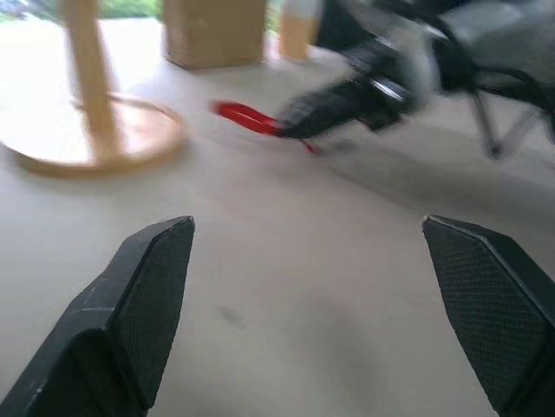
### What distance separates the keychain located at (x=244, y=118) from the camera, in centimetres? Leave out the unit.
27.1

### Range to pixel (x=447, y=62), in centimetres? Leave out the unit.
26.2

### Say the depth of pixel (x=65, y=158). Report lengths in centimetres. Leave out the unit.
22.1

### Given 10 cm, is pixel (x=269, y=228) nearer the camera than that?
No.

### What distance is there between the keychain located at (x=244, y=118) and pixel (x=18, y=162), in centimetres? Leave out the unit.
15.9

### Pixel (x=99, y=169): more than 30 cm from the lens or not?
No.

